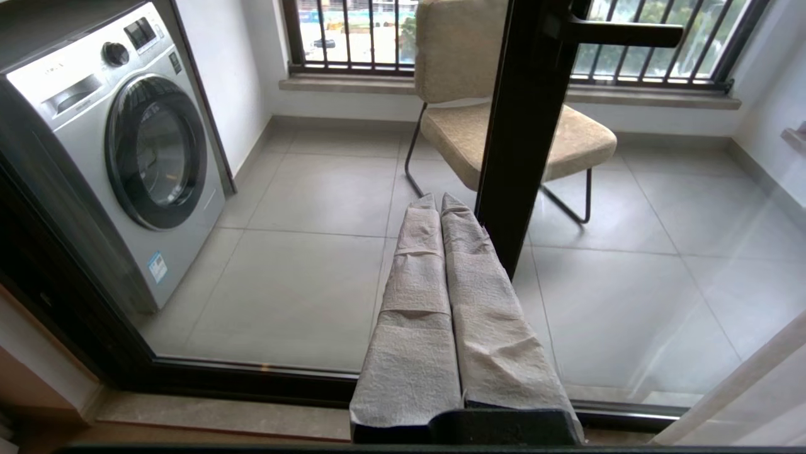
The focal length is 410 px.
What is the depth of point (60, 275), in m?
0.843
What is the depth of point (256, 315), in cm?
127.7
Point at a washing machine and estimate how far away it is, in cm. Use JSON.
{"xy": [102, 84], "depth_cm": 95.8}
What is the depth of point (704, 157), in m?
1.793
